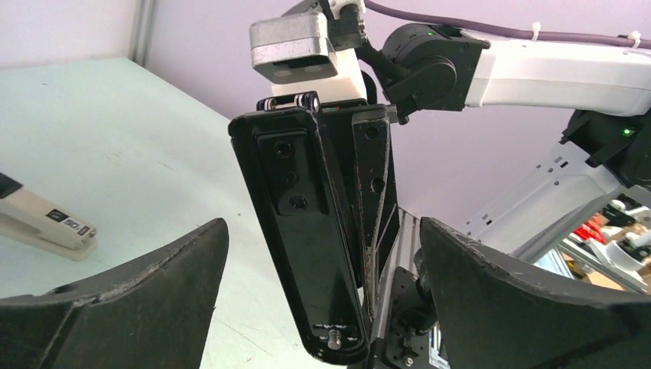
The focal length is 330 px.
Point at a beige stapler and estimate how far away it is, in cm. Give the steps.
Pixel: (47, 223)
Edges: (28, 243), (52, 202)
Span in the image = sqrt((52 - 28)**2 + (243 - 202)**2) = 48 px
Actual span ~ 5.3 cm
Distance = focal length * actual span / span in the image = 330 * 5.3 / 48 = 36.4 cm
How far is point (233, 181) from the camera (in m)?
0.597
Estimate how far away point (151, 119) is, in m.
0.622
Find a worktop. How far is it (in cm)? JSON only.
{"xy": [116, 138], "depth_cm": 54.1}
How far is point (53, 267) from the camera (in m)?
0.348
